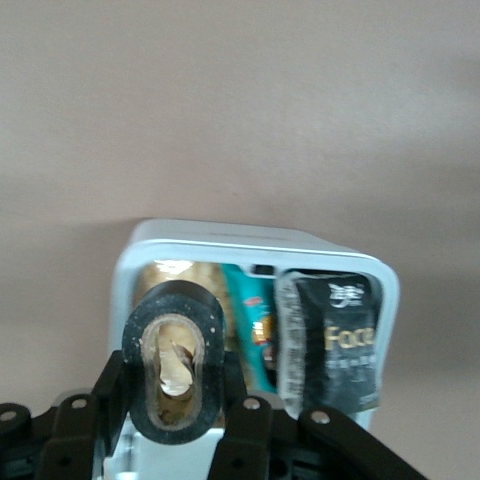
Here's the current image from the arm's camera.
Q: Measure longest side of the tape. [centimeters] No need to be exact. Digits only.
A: 6
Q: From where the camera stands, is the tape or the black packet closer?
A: tape
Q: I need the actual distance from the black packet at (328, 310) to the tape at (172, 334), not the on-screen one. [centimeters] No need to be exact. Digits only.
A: 8
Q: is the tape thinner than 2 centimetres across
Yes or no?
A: no
